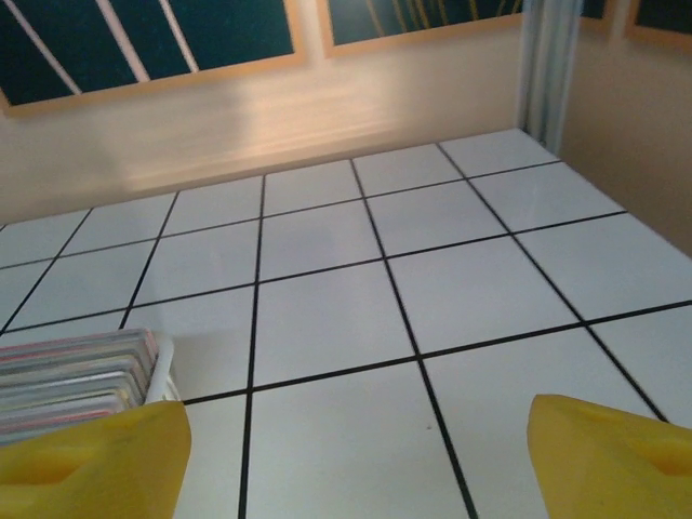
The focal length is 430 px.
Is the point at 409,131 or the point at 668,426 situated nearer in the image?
the point at 668,426

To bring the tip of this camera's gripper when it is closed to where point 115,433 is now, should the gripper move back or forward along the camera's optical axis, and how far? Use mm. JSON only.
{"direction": "back", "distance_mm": 17}

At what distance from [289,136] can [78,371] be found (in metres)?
0.368

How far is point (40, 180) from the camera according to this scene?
49.5 cm

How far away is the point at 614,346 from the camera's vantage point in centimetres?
23.5

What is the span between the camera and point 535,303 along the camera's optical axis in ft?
0.884

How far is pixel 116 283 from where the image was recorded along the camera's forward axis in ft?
1.163

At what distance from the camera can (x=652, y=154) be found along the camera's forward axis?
0.362 metres

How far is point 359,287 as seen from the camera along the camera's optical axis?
0.306 metres

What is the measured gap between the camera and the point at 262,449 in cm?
21.6

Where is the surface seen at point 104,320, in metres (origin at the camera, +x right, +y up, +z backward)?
(-0.180, -0.042, -0.317)

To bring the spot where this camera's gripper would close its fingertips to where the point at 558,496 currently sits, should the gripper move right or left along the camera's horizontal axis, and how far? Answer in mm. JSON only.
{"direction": "right", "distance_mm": 38}

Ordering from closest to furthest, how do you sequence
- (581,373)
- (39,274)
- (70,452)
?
(70,452) < (581,373) < (39,274)

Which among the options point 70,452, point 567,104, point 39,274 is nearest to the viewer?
point 70,452

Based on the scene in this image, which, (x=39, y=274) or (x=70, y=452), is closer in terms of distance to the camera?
(x=70, y=452)

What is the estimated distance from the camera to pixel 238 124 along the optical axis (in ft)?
1.606

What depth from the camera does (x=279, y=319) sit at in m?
0.291

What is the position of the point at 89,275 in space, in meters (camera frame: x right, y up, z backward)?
(-0.225, -0.010, -0.372)

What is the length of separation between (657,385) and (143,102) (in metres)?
0.514

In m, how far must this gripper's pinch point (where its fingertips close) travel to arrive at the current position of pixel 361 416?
0.137

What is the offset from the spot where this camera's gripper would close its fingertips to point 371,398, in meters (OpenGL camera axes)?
(0.012, -0.038, -0.138)

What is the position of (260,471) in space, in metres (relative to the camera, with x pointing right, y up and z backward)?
(-0.042, -0.101, -0.206)

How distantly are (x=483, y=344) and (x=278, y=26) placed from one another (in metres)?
0.383

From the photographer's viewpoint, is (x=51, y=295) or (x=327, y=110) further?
(x=327, y=110)

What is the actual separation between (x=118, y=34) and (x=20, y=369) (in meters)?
0.368

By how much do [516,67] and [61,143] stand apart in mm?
525

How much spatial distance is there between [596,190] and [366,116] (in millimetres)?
259
